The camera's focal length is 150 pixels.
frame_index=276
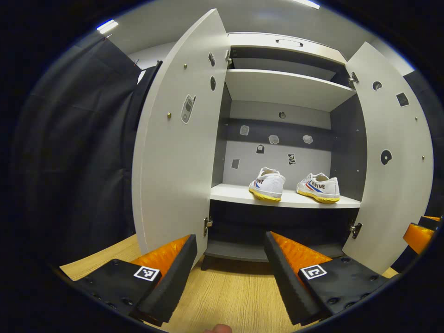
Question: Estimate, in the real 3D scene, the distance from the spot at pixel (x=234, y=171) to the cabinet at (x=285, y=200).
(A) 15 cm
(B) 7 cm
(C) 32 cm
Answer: C

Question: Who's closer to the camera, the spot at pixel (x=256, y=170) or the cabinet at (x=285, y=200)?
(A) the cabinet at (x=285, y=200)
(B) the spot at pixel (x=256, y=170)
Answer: A

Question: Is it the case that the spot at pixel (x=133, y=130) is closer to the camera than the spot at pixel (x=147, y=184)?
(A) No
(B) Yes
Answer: A

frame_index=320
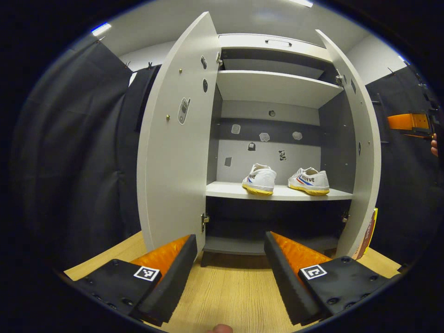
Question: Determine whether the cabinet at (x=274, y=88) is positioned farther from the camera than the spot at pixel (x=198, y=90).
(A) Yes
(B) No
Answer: A

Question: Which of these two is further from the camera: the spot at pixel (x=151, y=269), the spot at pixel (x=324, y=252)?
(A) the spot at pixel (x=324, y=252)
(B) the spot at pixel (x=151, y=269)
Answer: A

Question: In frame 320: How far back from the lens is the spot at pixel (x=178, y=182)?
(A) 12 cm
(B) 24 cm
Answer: B

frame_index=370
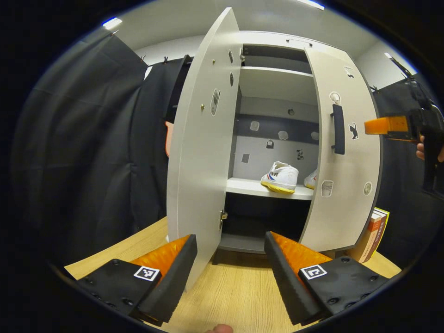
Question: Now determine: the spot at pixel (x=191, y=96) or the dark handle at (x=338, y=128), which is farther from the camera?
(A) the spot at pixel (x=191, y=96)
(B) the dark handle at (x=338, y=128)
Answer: B

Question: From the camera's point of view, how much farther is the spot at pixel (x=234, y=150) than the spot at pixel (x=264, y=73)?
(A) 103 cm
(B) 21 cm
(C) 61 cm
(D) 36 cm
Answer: B

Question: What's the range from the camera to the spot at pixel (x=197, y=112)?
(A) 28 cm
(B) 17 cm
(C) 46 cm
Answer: B

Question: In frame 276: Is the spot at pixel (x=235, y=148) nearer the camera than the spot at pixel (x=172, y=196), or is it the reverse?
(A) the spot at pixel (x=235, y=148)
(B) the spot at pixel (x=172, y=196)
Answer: B

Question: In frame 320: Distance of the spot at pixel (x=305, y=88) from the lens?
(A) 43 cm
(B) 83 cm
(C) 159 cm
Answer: A

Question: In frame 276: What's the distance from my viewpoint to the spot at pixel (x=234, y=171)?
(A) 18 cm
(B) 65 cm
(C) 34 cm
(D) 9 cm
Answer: B

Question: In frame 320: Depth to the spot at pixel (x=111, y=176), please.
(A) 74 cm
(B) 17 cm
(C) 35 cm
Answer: A

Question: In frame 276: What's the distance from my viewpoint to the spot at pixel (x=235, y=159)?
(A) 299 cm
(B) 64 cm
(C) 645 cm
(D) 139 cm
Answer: B

